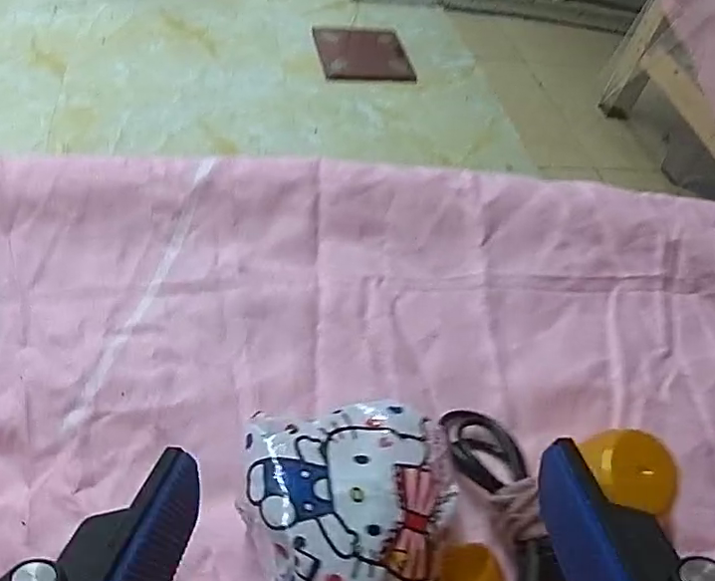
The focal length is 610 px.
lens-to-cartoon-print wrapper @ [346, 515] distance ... 13.6 cm
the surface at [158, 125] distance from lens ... 136.5 cm
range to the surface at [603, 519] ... 8.8 cm
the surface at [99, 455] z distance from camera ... 16.7 cm
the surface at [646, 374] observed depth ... 21.9 cm
